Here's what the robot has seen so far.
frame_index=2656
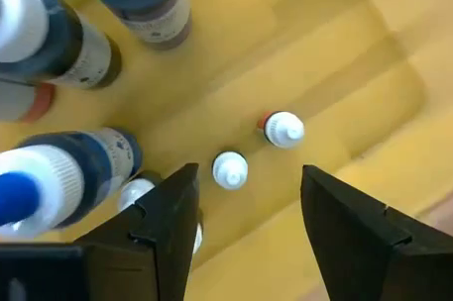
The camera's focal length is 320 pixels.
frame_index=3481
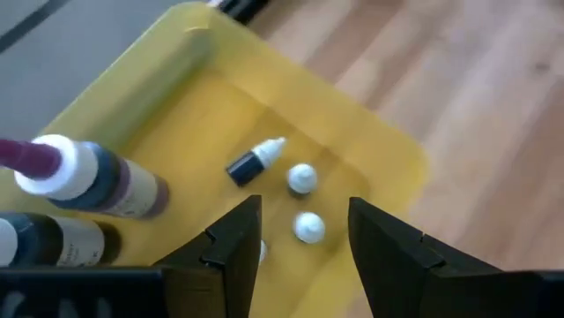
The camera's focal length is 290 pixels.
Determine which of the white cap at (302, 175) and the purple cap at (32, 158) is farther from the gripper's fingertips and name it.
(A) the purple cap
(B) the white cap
A
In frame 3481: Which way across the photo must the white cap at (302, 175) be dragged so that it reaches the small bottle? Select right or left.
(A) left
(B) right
A
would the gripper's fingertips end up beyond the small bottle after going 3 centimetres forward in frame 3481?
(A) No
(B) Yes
B
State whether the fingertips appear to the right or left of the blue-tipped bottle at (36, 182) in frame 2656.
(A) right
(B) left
A
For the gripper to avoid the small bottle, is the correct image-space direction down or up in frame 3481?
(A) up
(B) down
B
